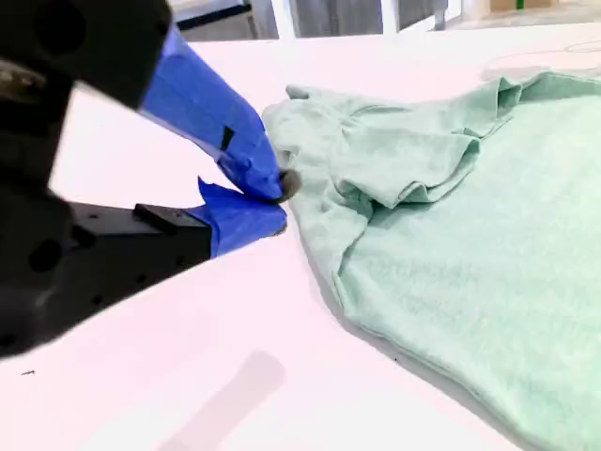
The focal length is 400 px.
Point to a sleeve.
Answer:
[423,161]

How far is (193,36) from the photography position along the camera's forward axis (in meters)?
0.817

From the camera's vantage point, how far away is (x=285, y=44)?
0.418 m
